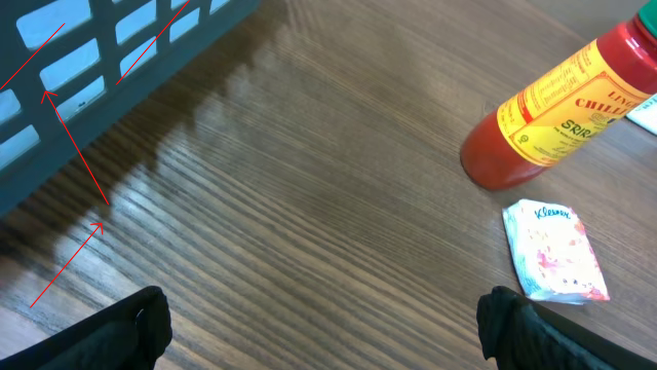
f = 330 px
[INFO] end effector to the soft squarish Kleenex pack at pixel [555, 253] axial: 12.4 cm
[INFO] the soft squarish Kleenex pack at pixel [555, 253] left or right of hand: right
